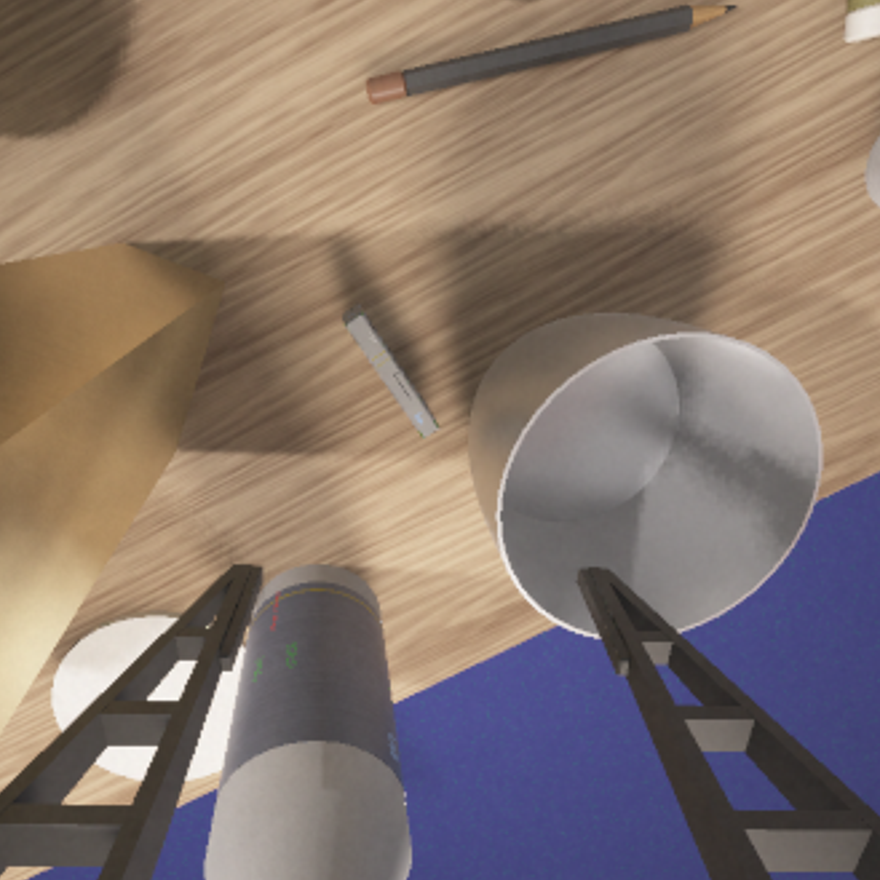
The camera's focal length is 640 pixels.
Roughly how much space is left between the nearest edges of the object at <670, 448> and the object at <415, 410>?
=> 1.1 centimetres
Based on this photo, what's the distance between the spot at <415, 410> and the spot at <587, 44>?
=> 13.6 centimetres
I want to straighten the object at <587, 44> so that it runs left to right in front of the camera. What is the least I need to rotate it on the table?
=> 11 deg
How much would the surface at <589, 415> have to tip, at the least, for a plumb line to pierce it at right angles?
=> 0 deg
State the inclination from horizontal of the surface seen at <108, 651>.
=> 0 deg
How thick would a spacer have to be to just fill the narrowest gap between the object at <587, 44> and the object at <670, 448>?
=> 8.5 centimetres
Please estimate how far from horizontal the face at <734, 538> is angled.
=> 89 deg
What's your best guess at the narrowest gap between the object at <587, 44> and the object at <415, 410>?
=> 6.7 centimetres
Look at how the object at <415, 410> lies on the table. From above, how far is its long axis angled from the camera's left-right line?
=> 58 deg
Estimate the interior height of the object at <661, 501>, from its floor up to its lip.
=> 7.4 centimetres
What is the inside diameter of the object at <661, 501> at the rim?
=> 10.2 centimetres
